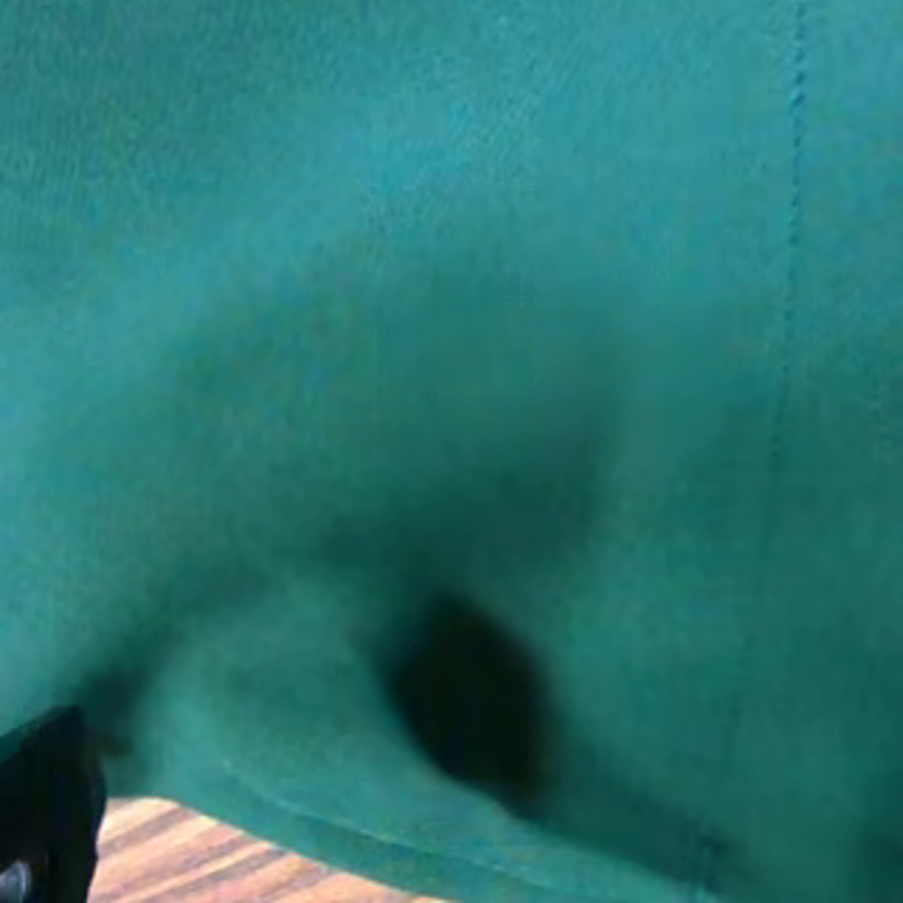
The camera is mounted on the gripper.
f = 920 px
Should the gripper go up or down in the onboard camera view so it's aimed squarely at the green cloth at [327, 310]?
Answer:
up
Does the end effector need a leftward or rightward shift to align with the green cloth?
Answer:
left
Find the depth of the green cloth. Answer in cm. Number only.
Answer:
10
